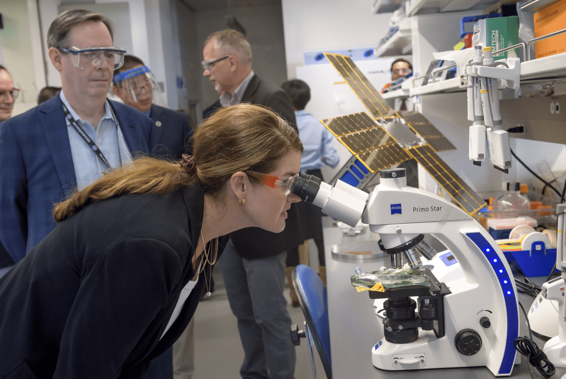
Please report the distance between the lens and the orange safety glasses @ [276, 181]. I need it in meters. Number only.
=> 1.325
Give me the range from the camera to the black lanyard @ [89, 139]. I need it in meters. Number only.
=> 1.736
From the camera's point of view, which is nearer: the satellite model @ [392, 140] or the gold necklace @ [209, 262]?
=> gold necklace
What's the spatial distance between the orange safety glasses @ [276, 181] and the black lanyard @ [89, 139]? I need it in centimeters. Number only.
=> 66.8
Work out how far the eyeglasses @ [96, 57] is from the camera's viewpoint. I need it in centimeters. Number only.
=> 173.0
